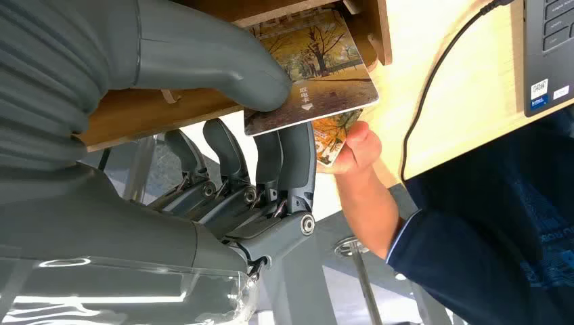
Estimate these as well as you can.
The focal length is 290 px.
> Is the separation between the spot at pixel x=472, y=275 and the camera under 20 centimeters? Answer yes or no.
No.
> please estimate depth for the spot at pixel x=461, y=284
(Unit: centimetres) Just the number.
34
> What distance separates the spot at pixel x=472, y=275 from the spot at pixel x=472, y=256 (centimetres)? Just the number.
2
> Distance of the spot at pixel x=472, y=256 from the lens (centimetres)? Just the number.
35
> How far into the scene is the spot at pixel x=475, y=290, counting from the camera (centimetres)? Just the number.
34
